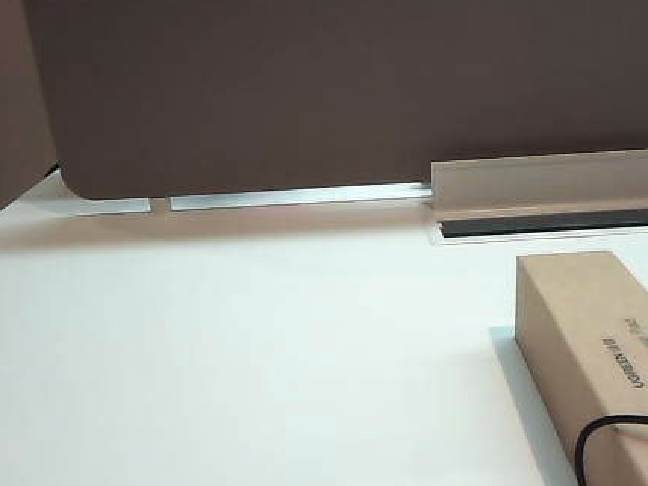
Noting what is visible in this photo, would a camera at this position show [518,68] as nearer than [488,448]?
No

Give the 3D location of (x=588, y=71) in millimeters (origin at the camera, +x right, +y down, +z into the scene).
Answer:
(287, -186, 734)

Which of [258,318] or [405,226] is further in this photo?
[405,226]

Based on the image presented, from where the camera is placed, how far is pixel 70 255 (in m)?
0.715

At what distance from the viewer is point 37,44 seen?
73.6 cm

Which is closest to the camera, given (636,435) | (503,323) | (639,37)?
(636,435)

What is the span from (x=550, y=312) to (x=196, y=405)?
0.755 ft

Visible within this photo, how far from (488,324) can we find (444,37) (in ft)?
1.142

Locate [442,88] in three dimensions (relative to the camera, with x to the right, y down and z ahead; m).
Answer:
(0.130, -0.169, 0.745)

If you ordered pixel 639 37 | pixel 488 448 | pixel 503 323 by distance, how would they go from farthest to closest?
1. pixel 639 37
2. pixel 503 323
3. pixel 488 448

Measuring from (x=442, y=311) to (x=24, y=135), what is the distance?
168.0 centimetres

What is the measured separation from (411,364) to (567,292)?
0.120m

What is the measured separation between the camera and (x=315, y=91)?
75.0 centimetres

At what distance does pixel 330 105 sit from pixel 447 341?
1.154 ft

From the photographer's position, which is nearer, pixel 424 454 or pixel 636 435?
pixel 636 435

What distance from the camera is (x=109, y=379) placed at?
488 millimetres

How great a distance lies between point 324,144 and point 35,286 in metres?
0.329

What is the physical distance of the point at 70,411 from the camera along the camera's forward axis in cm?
45.6

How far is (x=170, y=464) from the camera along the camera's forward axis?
0.397 m

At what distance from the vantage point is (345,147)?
77.8 cm

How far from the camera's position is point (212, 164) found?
792mm

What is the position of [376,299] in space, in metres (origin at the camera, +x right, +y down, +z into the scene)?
(0.044, 0.047, 0.570)

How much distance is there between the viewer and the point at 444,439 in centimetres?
39.4
